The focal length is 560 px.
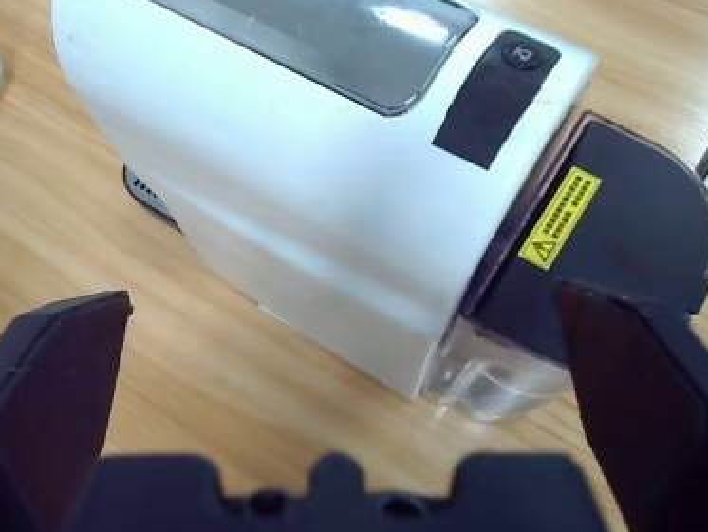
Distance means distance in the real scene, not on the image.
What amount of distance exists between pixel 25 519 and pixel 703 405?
0.094 meters

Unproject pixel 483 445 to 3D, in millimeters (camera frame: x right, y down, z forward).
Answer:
(81, 113, 349)

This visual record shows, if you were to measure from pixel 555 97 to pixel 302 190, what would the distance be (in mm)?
88

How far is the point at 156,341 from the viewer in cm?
38.0

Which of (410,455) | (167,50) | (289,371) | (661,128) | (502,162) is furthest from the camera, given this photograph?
(661,128)

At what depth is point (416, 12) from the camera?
197mm

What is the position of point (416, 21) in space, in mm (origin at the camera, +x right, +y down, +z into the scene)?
(20, -79, 195)

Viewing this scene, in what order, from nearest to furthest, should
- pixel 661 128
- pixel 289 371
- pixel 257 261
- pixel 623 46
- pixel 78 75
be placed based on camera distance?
1. pixel 78 75
2. pixel 257 261
3. pixel 289 371
4. pixel 661 128
5. pixel 623 46

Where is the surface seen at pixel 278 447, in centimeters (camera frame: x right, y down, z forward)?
(-4.8, 11.6, 34.9)

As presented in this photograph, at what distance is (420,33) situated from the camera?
0.192 meters

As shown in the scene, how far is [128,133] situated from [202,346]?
0.548ft

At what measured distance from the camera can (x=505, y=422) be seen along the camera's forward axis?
0.353m

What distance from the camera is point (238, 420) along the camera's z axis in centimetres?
35.6

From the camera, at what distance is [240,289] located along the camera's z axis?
1.272 ft

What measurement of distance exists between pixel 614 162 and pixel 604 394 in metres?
0.157

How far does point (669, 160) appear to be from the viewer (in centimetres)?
23.0

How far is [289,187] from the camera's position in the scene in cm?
21.1

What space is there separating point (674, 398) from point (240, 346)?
1.060 ft

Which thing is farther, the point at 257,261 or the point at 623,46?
the point at 623,46

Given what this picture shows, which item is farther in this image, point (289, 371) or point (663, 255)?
point (289, 371)

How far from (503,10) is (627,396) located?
46.3cm

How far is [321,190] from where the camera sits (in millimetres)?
202

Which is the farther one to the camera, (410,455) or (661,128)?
(661,128)
